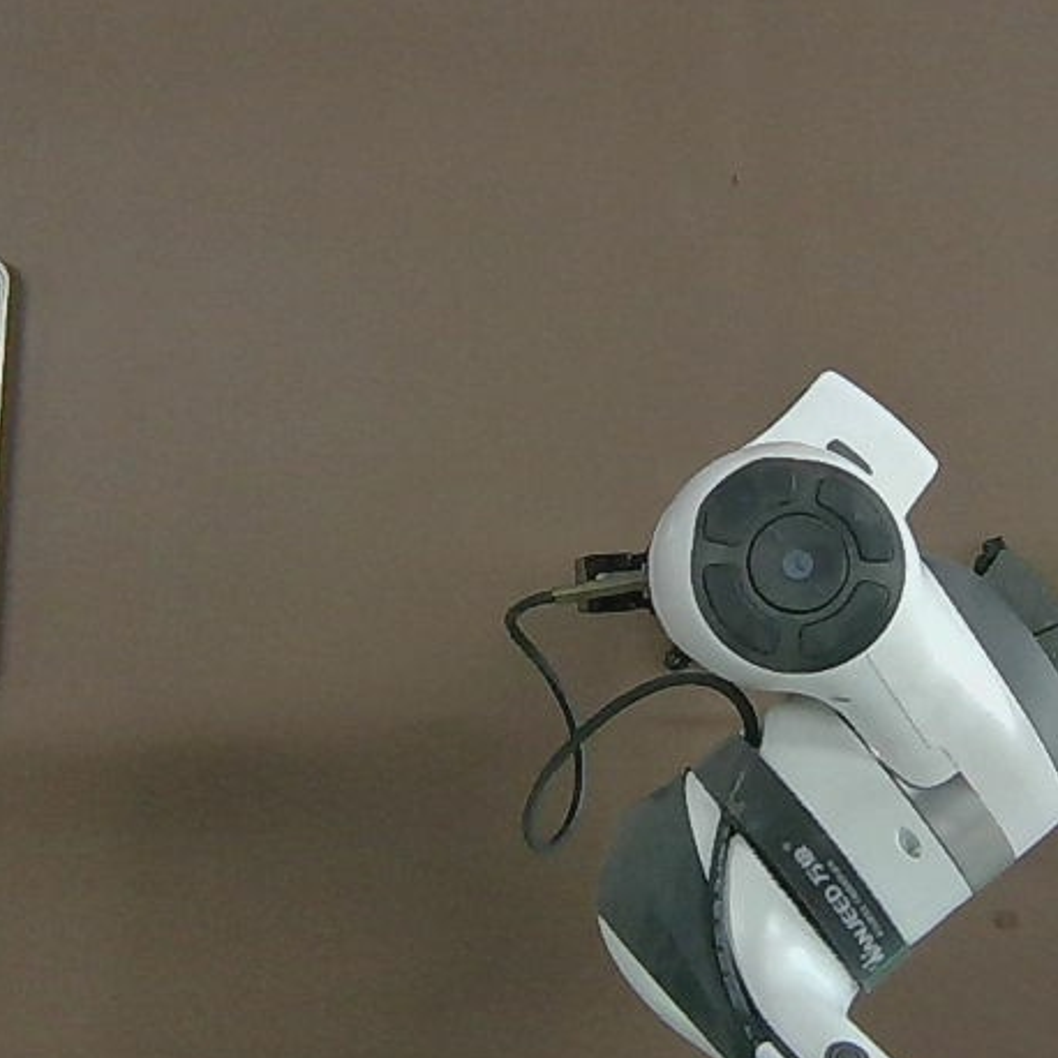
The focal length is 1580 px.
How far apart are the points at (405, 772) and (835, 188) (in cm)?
40.3
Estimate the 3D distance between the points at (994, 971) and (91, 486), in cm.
56.1
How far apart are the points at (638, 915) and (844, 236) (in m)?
0.471
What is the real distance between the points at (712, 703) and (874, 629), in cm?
37.0
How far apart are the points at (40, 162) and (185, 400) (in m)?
0.161
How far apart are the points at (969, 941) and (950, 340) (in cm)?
32.9
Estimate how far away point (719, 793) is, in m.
0.549
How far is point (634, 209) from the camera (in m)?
0.899
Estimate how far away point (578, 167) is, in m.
0.901
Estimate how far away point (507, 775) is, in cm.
85.7
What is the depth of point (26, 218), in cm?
89.3
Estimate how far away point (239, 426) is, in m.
0.883
